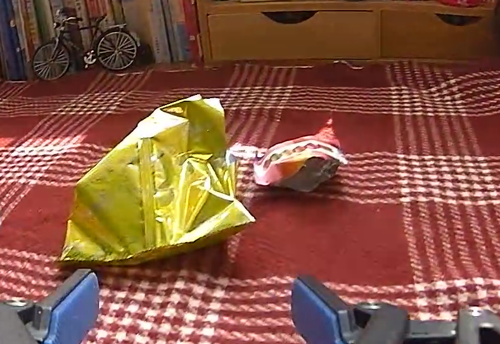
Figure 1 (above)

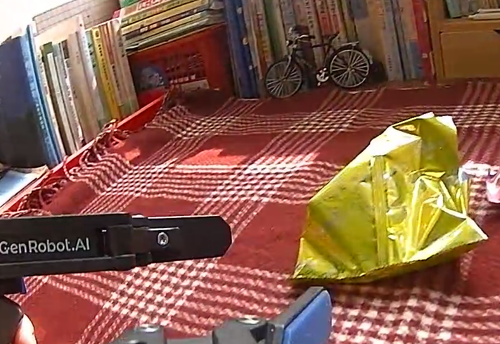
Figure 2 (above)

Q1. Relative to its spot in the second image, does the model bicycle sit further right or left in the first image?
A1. Left.

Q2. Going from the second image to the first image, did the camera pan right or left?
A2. Right.

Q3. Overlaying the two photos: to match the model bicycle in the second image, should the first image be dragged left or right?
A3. Right.

